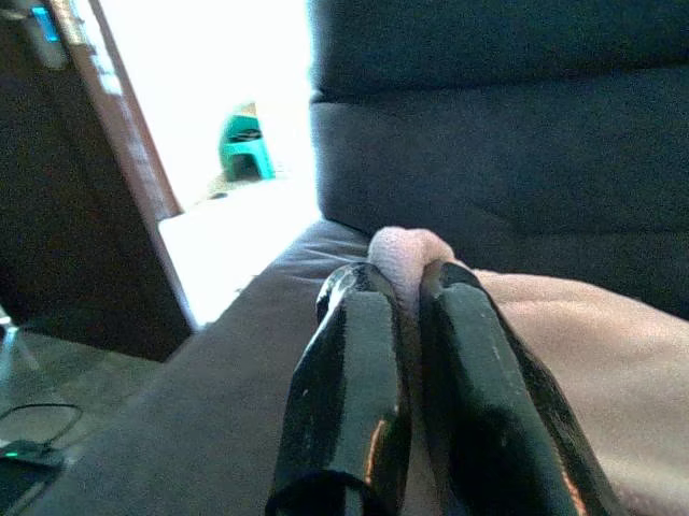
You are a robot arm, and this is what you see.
- Can you tell how far the point at 559,15 is from the camera?
[A] 19.7 inches
[B] 45.2 inches
[C] 29.8 inches
- A
- Between the point at 345,327 and the point at 177,387, which is further from where the shot was taken?
[A] the point at 345,327
[B] the point at 177,387
- B
- Distance of the point at 559,15 relative to the point at 345,327?
[A] 22.9 inches
[B] 8.5 inches
[C] 13.9 inches
- A
- Is the point at 496,109 farther from the camera than the point at 434,469?
[A] Yes
[B] No
- A
- Checking: how far is the point at 584,194 from my camera right now?
[A] 11.4 inches
[B] 21.1 inches
[C] 72.3 inches
[D] 39.0 inches
- B
- Say the depth of the point at 72,48.
[A] 34.1 inches
[B] 54.9 inches
- A
- dist the point at 496,109 to the point at 72,48?
[A] 50.9 inches
[B] 33.1 inches
- B
- how far apart the point at 177,387 and the point at 434,469
[A] 14.6 inches
[B] 9.8 inches
- A
